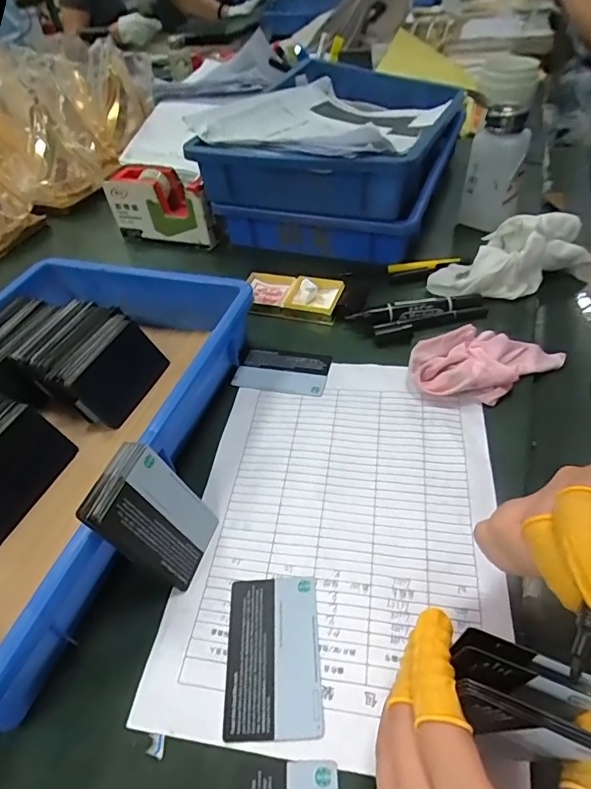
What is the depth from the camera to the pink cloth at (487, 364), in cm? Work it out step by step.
Opposite edges: (414, 346), (561, 368)
Physical size across the view: about 12.9 cm
Size in the image = sqrt((561 - 414)^2 + (368 - 346)^2) = 149 px
Focal length: about 470 px
Distance from the camera = focal length * physical size / size in the image = 470 * 12.9 / 149 = 40.7 cm
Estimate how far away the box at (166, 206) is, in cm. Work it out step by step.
Opposite edges: (104, 195), (209, 209)
Physical size across the view: about 13.6 cm
Size in the image = sqrt((209 - 104)^2 + (209 - 195)^2) = 106 px
Distance from the camera = focal length * physical size / size in the image = 470 * 13.6 / 106 = 60.3 cm
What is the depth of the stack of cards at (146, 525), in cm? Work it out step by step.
Opposite edges: (100, 476), (206, 550)
Physical size across the view: about 8.1 cm
Size in the image = sqrt((206 - 100)^2 + (550 - 476)^2) = 129 px
Distance from the camera = focal length * physical size / size in the image = 470 * 8.1 / 129 = 29.5 cm
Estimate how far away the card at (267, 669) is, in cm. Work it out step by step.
Opposite edges: (272, 578), (275, 741)
Physical size across the view: about 9.5 cm
Size in the image = sqrt((275 - 272)^2 + (741 - 578)^2) = 163 px
Distance from the camera = focal length * physical size / size in the image = 470 * 9.5 / 163 = 27.4 cm
